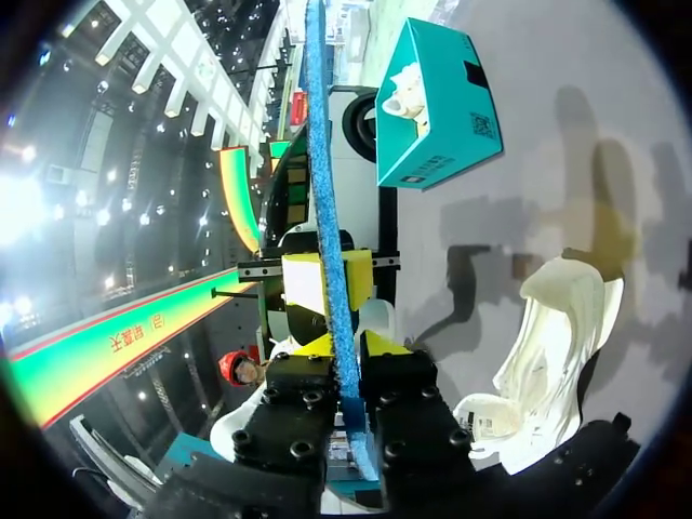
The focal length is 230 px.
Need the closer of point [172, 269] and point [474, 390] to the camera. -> Point [474, 390].
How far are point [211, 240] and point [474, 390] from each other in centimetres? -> 766cm.
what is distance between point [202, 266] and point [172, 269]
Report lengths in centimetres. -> 122cm.
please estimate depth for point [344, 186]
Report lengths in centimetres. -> 255cm.
